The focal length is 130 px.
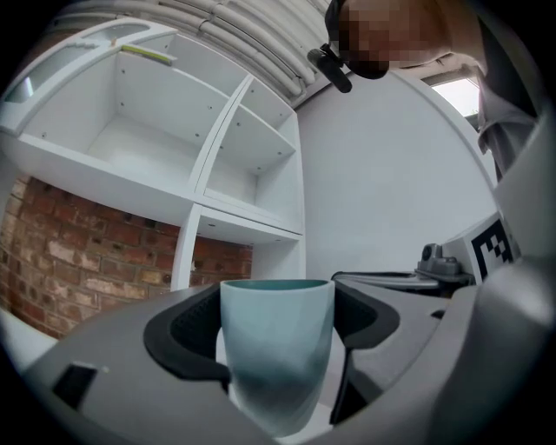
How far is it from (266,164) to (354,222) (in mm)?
477

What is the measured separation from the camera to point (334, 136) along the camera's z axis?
75.2 centimetres

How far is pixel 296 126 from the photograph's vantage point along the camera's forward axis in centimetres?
52.3

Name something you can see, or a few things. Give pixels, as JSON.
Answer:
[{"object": "cup", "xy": [276, 348]}]

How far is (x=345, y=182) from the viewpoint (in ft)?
2.104

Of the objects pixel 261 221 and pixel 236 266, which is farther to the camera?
pixel 236 266

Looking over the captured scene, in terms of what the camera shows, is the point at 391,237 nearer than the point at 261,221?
No

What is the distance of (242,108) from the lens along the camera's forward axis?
0.298 meters

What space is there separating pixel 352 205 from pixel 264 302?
65.4 cm

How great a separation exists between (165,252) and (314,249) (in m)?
0.657

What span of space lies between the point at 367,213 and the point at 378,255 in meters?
0.191

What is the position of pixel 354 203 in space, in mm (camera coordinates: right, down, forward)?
(371, -84, 581)

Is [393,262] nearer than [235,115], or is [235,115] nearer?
[235,115]

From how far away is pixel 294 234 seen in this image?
0.347 metres

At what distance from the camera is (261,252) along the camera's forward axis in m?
0.459

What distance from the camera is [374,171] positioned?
0.534 metres

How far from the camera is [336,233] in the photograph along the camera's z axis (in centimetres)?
61.4

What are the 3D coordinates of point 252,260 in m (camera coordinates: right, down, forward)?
(-0.099, 0.152, 0.488)
